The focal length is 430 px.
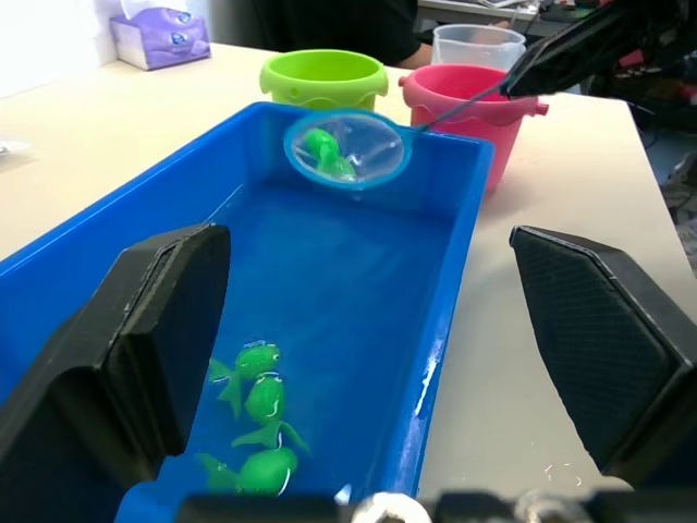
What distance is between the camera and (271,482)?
0.564 feet

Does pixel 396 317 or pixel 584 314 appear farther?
pixel 396 317

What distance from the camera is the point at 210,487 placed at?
0.177 m

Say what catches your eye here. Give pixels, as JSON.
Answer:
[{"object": "pink bucket", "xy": [497, 137]}]

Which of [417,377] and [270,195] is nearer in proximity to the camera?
[417,377]

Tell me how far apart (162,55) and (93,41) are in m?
0.109

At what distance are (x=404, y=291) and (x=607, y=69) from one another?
6.86 inches

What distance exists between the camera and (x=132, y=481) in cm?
6.5

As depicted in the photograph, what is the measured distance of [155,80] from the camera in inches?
25.25

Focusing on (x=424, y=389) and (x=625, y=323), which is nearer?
(x=625, y=323)

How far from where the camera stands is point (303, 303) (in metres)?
0.266

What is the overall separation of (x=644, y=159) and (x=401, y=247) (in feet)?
1.131

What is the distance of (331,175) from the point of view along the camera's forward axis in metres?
0.293

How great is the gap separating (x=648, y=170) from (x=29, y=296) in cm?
54.5

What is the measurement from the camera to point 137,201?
0.837 ft

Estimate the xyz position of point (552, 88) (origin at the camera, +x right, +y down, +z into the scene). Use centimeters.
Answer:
(12.5, -10.4, 25.7)

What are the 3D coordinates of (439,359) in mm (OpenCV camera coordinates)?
(35, 38, 164)

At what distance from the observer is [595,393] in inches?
2.73
